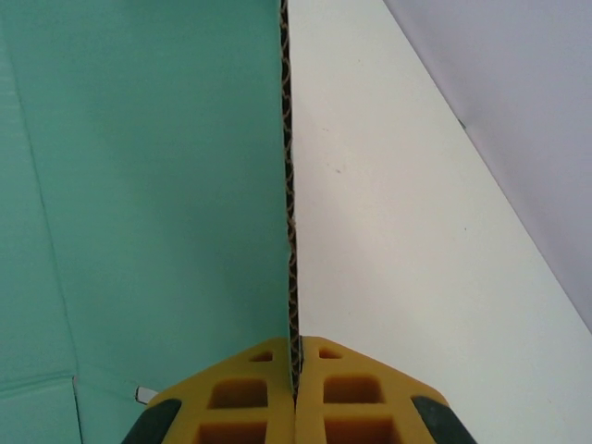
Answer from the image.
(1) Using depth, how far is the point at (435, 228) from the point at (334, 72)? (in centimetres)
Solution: About 17.7 centimetres
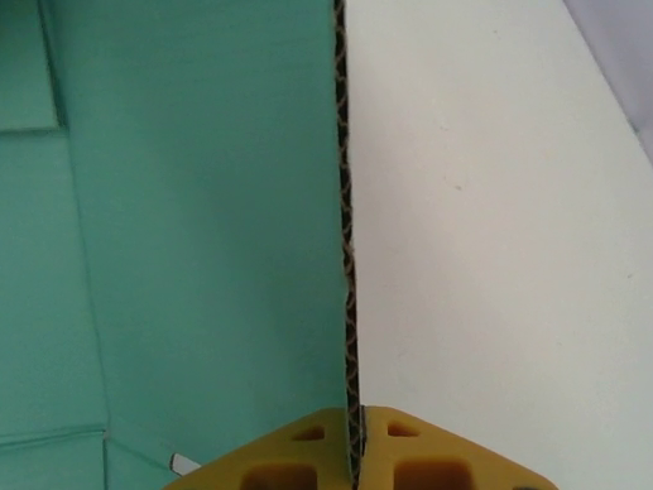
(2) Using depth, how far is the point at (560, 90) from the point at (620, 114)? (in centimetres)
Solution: About 8.5 centimetres
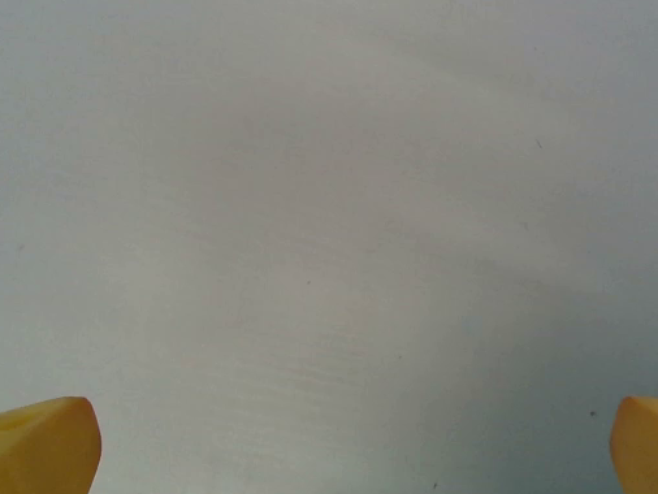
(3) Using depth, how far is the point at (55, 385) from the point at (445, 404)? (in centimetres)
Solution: About 14.1 centimetres
